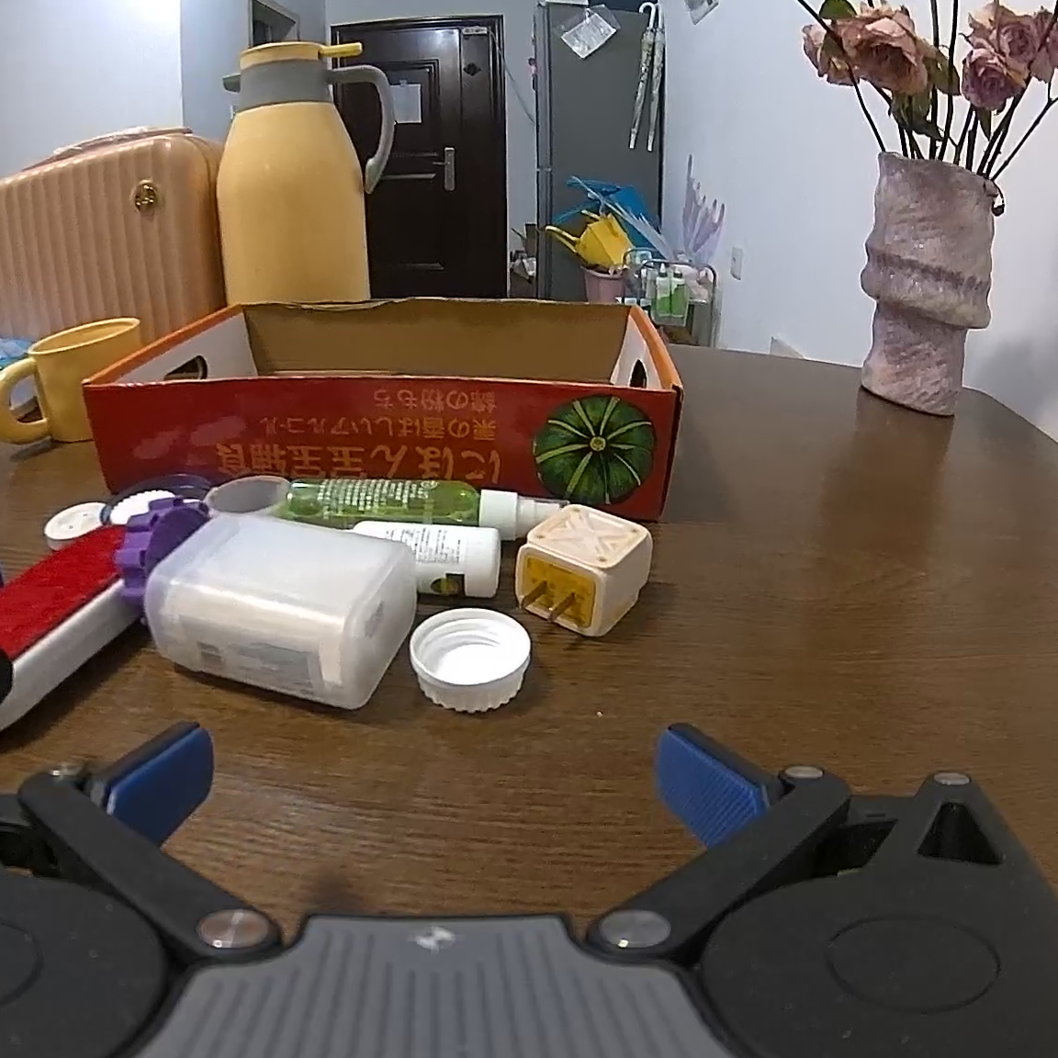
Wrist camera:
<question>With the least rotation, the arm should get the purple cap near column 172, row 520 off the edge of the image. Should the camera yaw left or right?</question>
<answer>Right</answer>
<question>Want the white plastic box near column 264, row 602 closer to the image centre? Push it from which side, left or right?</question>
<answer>Left</answer>
